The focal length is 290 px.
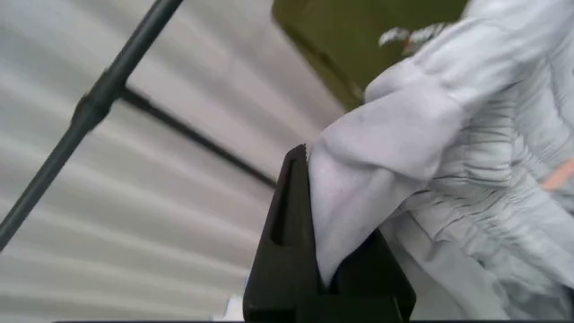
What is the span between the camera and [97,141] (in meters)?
0.868

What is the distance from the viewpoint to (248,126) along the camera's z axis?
112.2 centimetres

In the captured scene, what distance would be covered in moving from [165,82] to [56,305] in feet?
3.022

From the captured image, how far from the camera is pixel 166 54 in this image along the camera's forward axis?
33.18 inches

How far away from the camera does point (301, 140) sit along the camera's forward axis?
1243 mm

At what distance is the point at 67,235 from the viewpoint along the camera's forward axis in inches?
38.05

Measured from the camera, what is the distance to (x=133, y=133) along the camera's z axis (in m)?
0.922

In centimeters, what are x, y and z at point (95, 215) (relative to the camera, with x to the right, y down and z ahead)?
(-62.5, 18.3, 99.0)

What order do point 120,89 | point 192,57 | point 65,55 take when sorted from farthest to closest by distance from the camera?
point 192,57 → point 65,55 → point 120,89

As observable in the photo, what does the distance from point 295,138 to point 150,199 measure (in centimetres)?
61.2

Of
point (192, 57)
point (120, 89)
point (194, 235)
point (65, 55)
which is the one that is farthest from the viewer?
point (194, 235)

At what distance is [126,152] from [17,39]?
39.6 cm

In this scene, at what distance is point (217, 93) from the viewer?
3.246ft

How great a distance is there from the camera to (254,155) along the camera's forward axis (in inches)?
47.41

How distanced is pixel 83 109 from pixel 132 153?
0.645 meters

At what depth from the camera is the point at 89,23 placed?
26.38 inches

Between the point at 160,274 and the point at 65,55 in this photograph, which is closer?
the point at 65,55

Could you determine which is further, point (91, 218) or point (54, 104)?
point (91, 218)

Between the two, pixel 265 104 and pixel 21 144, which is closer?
pixel 21 144

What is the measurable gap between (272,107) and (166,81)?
1.280 ft

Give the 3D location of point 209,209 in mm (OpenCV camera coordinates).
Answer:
(-299, 202, 1239)

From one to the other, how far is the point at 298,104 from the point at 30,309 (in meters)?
1.206

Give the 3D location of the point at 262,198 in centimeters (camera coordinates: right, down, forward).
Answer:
(-8.0, 16.7, 132.8)
